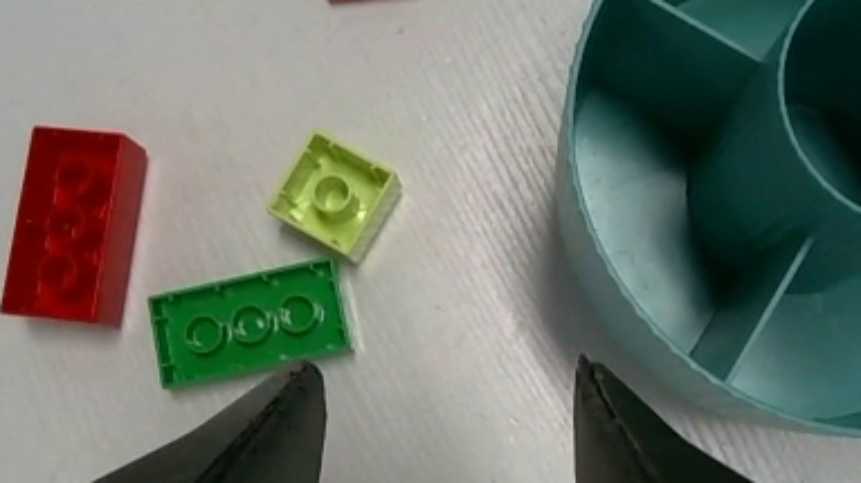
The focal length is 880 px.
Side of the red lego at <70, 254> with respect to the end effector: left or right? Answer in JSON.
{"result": "left"}
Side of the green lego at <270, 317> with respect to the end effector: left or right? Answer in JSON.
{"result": "left"}
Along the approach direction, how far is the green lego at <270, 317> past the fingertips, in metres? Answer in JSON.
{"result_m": 0.096}
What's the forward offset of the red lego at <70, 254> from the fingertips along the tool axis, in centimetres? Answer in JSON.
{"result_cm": 10.6}
